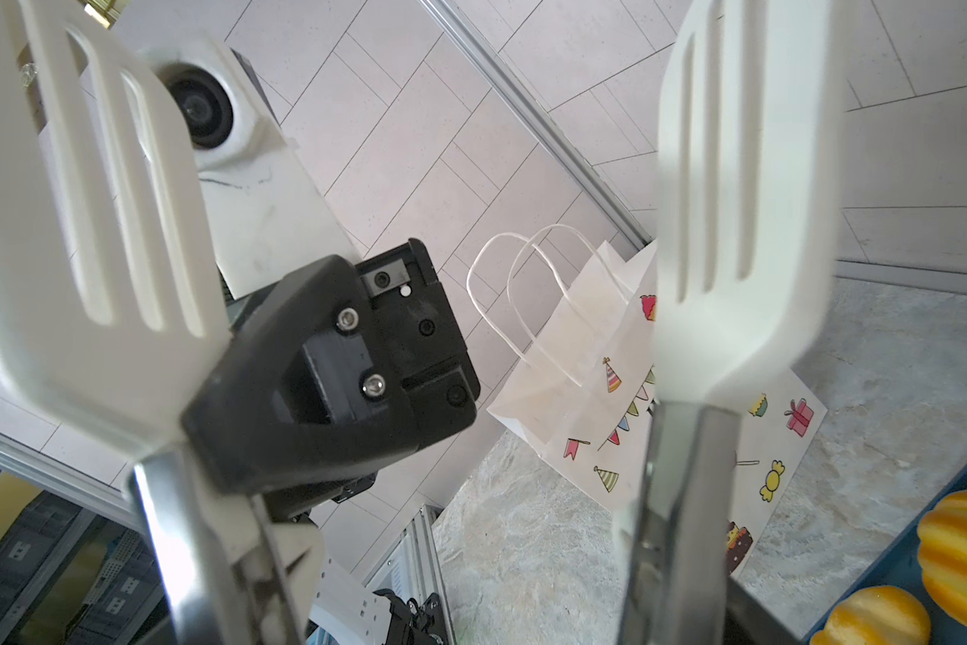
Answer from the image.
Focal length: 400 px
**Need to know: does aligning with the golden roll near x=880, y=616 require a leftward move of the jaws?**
No.

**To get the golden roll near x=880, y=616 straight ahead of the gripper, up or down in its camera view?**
down

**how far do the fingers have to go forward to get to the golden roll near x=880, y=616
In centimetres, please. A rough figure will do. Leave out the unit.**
10

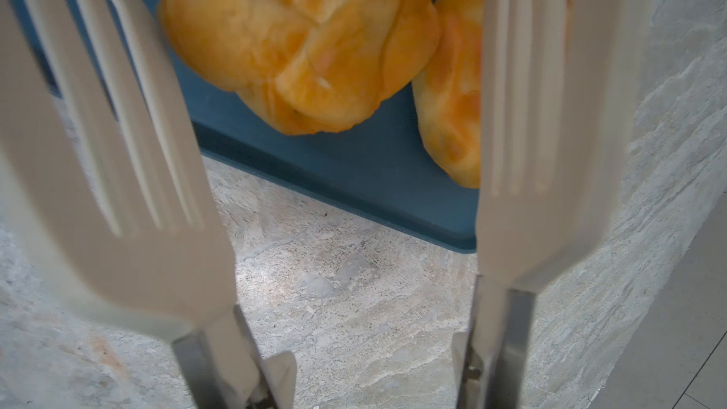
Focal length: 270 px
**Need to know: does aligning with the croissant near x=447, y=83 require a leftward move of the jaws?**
No.

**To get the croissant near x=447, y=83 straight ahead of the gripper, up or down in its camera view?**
up

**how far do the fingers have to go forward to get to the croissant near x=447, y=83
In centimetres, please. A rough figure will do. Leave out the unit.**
7

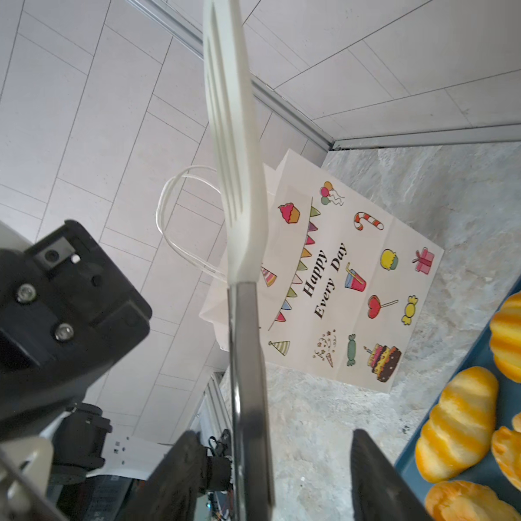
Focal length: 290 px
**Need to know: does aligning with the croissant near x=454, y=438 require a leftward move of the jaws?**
No.

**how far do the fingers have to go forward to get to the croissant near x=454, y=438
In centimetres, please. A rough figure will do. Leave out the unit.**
14

